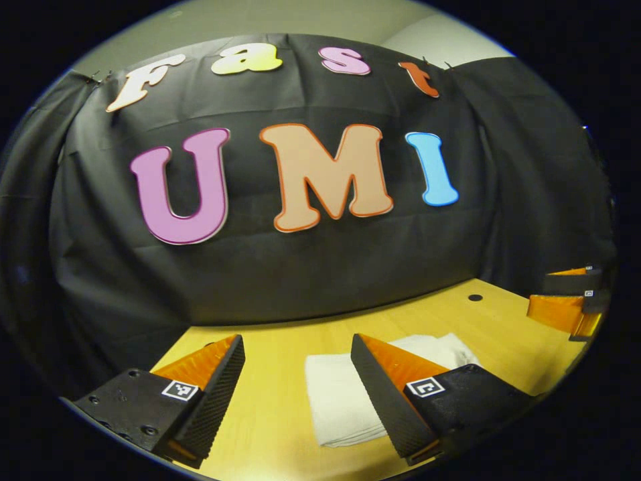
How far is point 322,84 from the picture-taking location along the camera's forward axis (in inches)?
18.48

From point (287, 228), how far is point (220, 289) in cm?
26.2

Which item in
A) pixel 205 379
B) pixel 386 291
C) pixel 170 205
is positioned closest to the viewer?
pixel 205 379

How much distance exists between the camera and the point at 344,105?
49.7 cm

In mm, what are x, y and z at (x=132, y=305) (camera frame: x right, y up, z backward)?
(-579, -230, -445)

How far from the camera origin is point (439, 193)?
1.879 ft

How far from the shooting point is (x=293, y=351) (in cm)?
46.5

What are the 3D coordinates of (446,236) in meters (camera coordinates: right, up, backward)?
(0.404, 0.015, -0.601)

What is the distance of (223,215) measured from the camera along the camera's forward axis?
45.7cm

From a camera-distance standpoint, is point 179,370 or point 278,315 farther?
point 278,315

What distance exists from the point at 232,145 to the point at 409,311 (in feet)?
2.297

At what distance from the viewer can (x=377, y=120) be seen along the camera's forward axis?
525mm

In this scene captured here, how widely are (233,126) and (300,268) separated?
449mm

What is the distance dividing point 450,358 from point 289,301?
17.45 inches

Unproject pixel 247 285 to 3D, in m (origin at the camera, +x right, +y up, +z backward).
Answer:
(-0.190, -0.135, -0.526)

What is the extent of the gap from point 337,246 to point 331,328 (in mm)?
259

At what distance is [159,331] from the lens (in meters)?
0.495

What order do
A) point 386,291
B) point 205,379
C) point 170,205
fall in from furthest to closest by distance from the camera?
1. point 386,291
2. point 170,205
3. point 205,379

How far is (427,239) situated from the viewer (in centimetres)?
59.0

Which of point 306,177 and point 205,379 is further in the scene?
point 306,177

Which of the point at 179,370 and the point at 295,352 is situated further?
the point at 295,352

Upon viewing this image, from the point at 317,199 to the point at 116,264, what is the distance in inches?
24.71

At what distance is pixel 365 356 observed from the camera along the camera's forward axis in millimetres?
113
